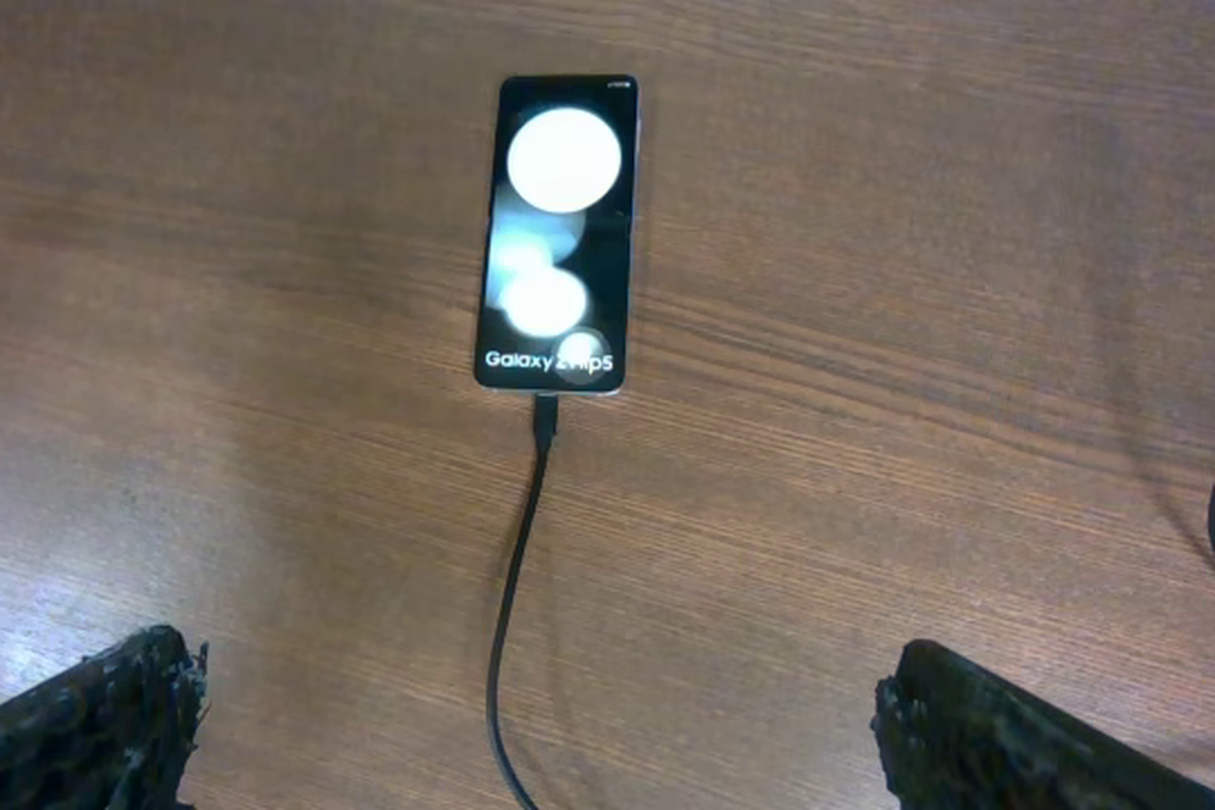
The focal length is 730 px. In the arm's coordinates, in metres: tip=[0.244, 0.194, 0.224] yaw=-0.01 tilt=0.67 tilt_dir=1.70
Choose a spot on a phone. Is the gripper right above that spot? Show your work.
Phone: pixel (550, 345)
Where the gripper would land: (603, 606)
Error right in the picture ≈ -0.024 m
Error up in the picture ≈ 0.118 m
Picture right, in the arm's axes = (cos(yaw), sin(yaw)) = (cos(-0.01), sin(-0.01)) = (1.000, -0.010)
Picture up, in the arm's axes = (-sin(yaw), cos(yaw)) = (0.010, 1.000)
Move = error right * picture right + error up * picture up = -0.024 * (1.000, -0.010) + 0.118 * (0.010, 1.000) = (-0.023, 0.118) m
Target = tip + move = (0.244, 0.194) + (-0.023, 0.118) = (0.221, 0.312) m
Distance to move = sqrt((-0.023)^2 + 0.118^2) = 0.120 m
Lined up (within 0.02 m)? 0.120 >= 0.02, so no
